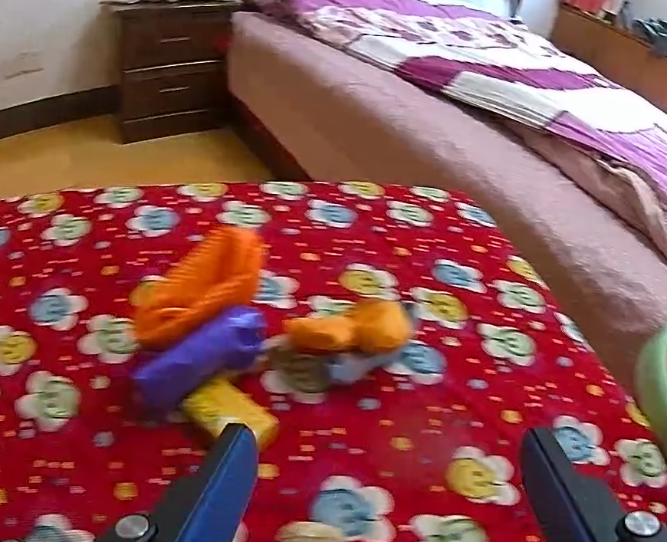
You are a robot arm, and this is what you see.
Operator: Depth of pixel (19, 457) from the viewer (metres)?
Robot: 0.191
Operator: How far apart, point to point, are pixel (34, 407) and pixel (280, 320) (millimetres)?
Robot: 161
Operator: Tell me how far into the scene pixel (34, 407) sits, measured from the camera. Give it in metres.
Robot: 0.213
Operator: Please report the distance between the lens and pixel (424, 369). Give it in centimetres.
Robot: 27.9
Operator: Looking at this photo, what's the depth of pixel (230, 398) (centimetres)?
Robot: 22.8
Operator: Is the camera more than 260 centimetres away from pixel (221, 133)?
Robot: No
